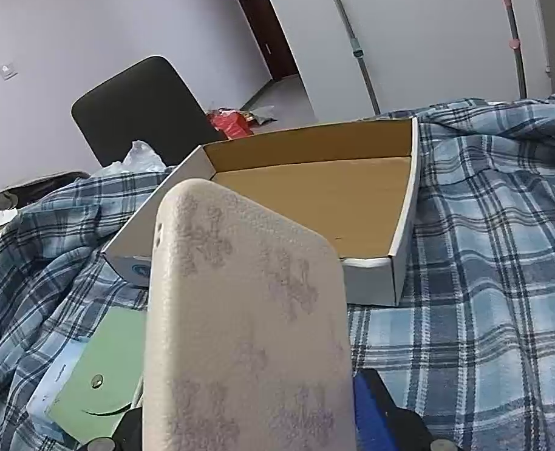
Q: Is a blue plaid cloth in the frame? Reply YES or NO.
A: YES.
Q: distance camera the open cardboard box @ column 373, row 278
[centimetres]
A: 19.7
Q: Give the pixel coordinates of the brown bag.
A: Brown bag not visible.
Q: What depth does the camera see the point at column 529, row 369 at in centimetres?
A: 13.8
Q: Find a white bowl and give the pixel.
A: Not found.
